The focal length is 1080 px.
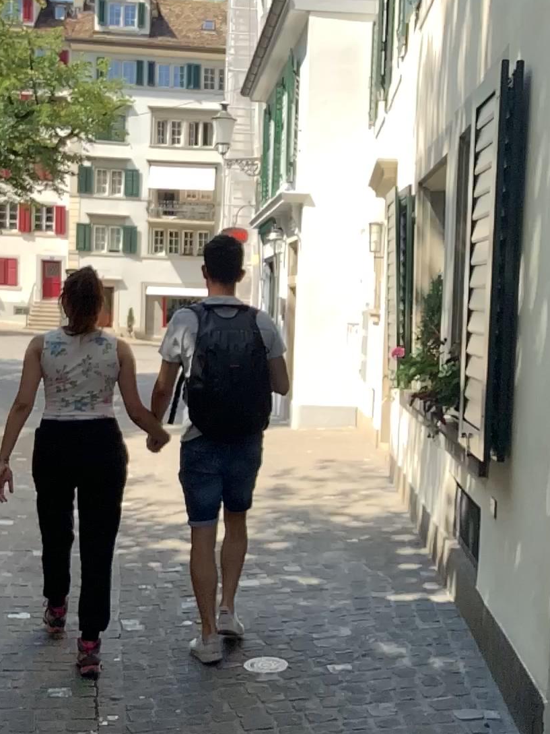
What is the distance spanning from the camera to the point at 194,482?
4577 mm

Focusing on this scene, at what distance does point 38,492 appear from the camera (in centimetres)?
465

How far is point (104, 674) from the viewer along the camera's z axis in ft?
14.4

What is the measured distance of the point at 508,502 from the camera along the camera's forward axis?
405 centimetres

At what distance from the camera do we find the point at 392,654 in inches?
180

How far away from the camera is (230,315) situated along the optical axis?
445 cm

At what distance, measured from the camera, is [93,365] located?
4.55m
